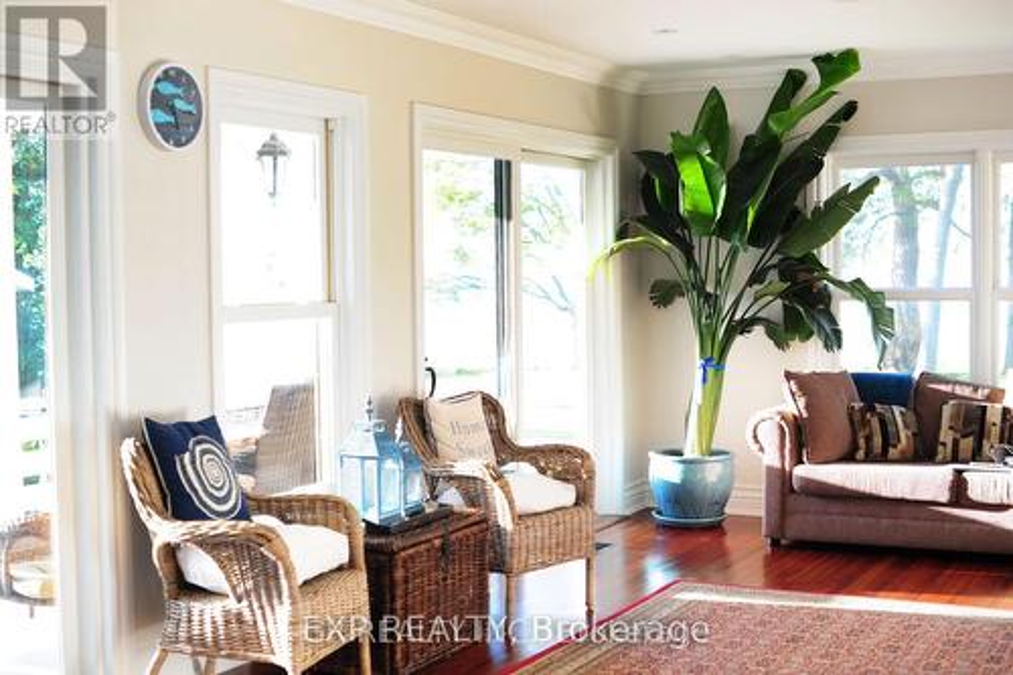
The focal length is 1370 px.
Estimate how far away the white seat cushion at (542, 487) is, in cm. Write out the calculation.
Opposite edges: (509, 488), (575, 488)
Real size ≈ 25.8 cm
Size in the image = 575 - 509 = 66 px
Distance = focal length * real size / size in the image = 1370 * 25.8 / 66 = 535.5 cm
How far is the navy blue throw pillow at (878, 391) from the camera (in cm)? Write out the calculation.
Opposite edges: (851, 380), (914, 384)
Real size ≈ 32.3 cm
Size in the image = sqrt((914 - 851)^2 + (384 - 380)^2) = 63 px
Distance = focal length * real size / size in the image = 1370 * 32.3 / 63 = 702.4 cm
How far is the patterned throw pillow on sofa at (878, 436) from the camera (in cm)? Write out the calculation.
Opposite edges: (852, 432), (916, 432)
Real size ≈ 31.7 cm
Size in the image = 916 - 852 = 64 px
Distance = focal length * real size / size in the image = 1370 * 31.7 / 64 = 678.6 cm
